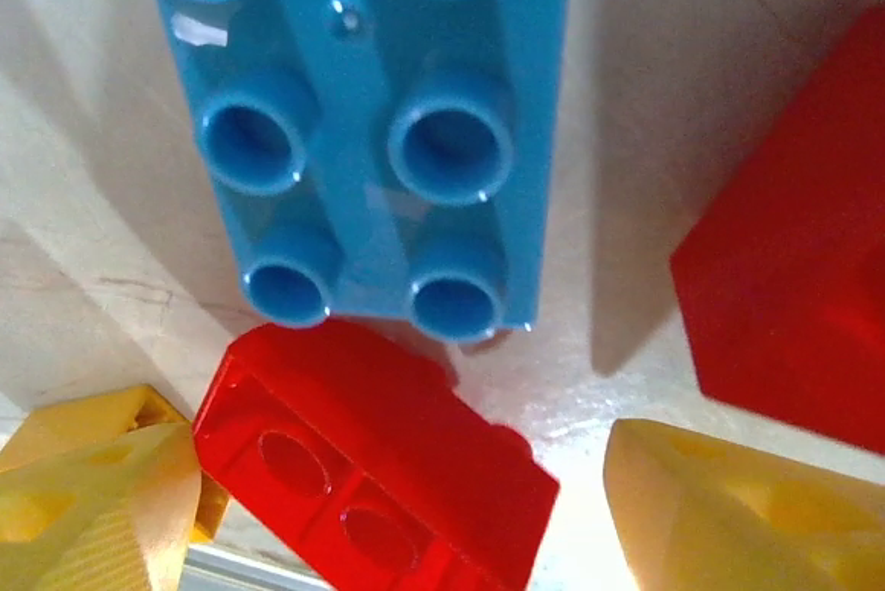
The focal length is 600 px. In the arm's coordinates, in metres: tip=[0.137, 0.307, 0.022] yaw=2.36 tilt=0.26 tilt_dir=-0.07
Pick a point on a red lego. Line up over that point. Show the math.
Red lego: at (368, 461)
Spot straight below the gripper: (399, 452)
Offset right in the image ≈ -0.002 m
Offset up in the image ≈ 0.012 m
Image right, in the arm's axes = (cos(yaw), sin(yaw)) = (cos(2.36), sin(2.36)) = (-0.710, 0.704)
Image up, in the arm's axes = (-sin(yaw), cos(yaw)) = (-0.704, -0.710)
Move = offset right × image right + offset up × image up = -0.002 × (-0.710, 0.704) + 0.012 × (-0.704, -0.710) = (-0.007, -0.010) m
New position = tip + move = (0.137, 0.307) + (-0.007, -0.010) = (0.130, 0.297) m
Distance to move = √((-0.007)² + (-0.010)²) = 0.012 m
Lined up before the move (within 0.02 m)? 0.012 < 0.02, so yes
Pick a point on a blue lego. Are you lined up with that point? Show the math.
Blue lego: at (368, 87)
Spot straight below the gripper: (399, 452)
Offset right in the image ≈ 0.000 m
Offset up in the image ≈ 0.065 m
Image right, in the arm's axes = (cos(yaw), sin(yaw)) = (cos(2.36), sin(2.36)) = (-0.710, 0.704)
Image up, in the arm's axes = (-sin(yaw), cos(yaw)) = (-0.704, -0.710)
Move = offset right × image right + offset up × image up = 0.000 × (-0.710, 0.704) + 0.065 × (-0.704, -0.710) = (-0.046, -0.046) m
New position = tip + move = (0.137, 0.307) + (-0.046, -0.046) = (0.091, 0.261) m
Distance to move = √((-0.046)² + (-0.046)²) = 0.065 m
Lined up (within 0.02 m)? 0.065 ≥ 0.02, so no
